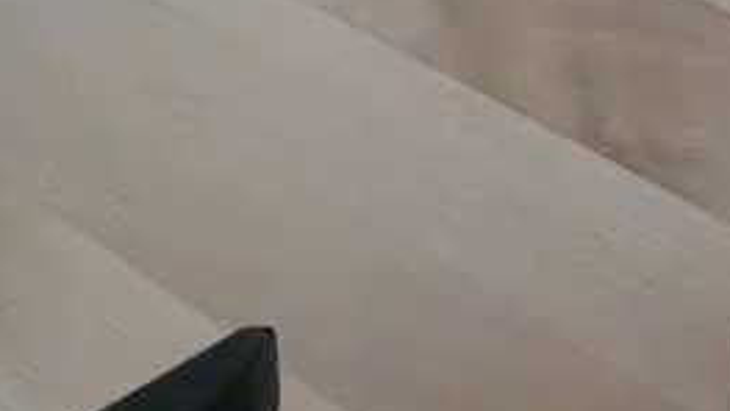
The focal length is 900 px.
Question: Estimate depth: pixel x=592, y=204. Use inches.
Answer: 9.0 in

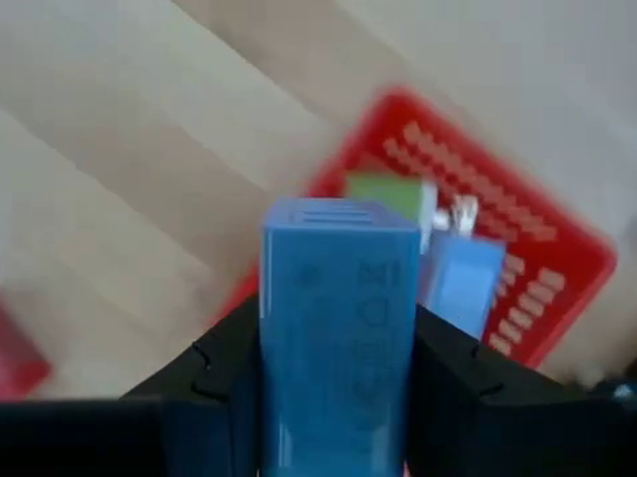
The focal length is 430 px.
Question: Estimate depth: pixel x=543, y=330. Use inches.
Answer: 6.8 in

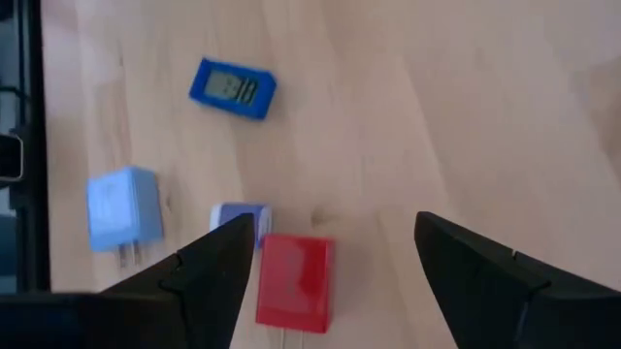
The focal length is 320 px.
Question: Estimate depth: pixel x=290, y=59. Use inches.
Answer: 9.9 in

